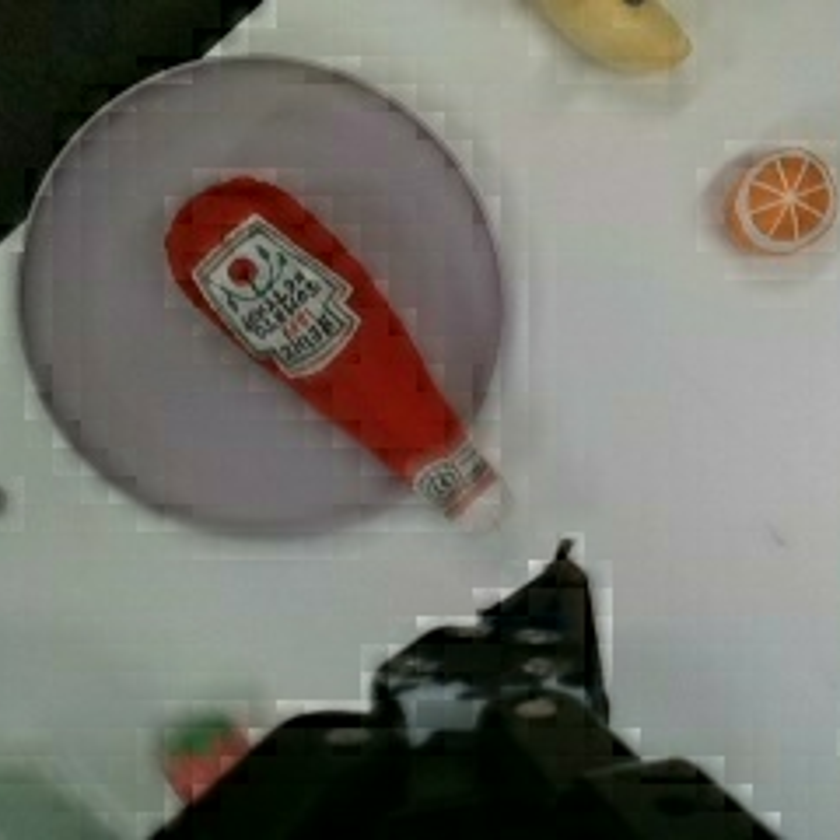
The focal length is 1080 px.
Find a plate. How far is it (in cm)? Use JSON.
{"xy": [113, 421], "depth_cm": 55.0}
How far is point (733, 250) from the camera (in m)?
0.566
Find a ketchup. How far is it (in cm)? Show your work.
Location: (334, 344)
Endpoints: (189, 201), (500, 489)
Apparent size = √((500 − 189)² + (489 − 201)²) = 424 px
Physical size ≈ 20.4 cm
Depth = focal length × physical size / apparent size = 1080 × 20.4 / 424 = 52.0 cm
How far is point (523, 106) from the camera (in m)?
0.556
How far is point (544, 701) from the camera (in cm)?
11.2
